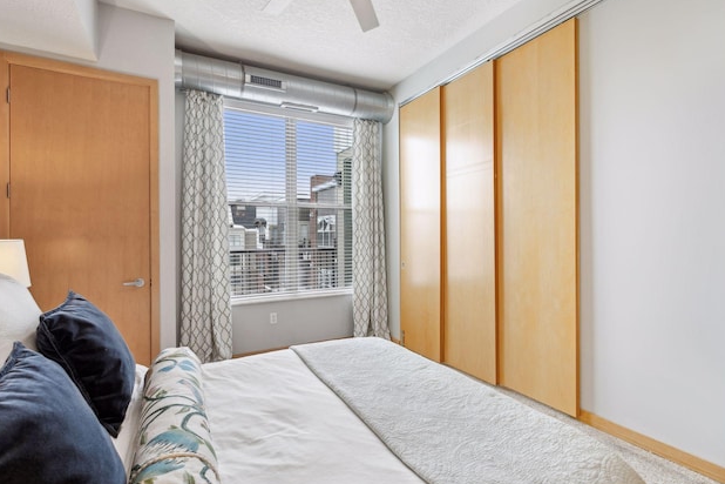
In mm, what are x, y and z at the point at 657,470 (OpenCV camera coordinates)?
(1514, 1171, 1962)

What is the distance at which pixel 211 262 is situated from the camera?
3.53 m

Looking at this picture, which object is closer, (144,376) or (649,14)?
(144,376)

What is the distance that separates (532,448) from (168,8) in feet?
11.2

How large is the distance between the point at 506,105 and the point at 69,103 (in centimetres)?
311

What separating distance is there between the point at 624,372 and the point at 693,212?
0.98m

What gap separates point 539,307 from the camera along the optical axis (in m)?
2.69

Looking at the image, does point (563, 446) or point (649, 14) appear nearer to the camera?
point (563, 446)

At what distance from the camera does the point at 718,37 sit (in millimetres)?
1840

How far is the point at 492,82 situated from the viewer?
3.01 m

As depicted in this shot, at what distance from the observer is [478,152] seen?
10.4 feet

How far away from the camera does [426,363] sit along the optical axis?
5.90ft

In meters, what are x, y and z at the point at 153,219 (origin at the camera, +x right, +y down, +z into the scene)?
(-1.57, -0.17, 2.87)

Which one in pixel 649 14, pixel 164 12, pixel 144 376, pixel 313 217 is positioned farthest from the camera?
pixel 313 217

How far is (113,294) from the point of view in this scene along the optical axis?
2759 mm

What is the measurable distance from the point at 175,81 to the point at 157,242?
54.6 inches

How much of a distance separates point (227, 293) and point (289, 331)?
838 millimetres

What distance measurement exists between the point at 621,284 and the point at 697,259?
406 millimetres

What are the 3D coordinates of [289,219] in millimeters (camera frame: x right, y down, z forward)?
(-789, -246, 4132)

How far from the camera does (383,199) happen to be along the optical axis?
448cm

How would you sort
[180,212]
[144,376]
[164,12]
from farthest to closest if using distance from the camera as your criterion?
[180,212]
[164,12]
[144,376]

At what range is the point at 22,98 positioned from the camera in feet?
8.26

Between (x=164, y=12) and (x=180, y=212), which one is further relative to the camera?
(x=180, y=212)
